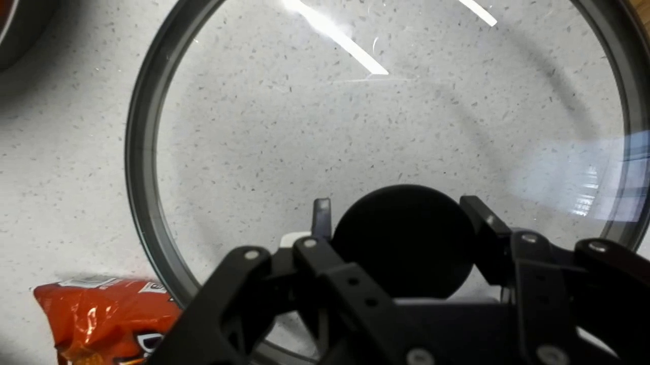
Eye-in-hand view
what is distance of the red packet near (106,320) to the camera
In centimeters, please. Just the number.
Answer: 27.4
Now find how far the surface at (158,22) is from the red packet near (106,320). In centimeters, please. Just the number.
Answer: 21.6
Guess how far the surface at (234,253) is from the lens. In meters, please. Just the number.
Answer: 0.118
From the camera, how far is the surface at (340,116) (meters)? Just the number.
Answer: 0.257
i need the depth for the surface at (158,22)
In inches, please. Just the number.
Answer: 9.5
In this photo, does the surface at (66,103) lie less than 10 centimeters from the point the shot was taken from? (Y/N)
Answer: N
